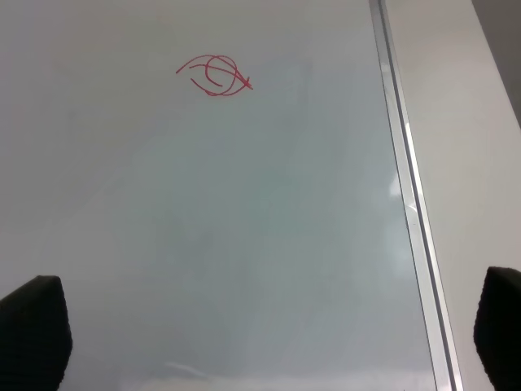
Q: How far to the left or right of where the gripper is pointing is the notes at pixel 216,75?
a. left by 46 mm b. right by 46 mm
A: a.
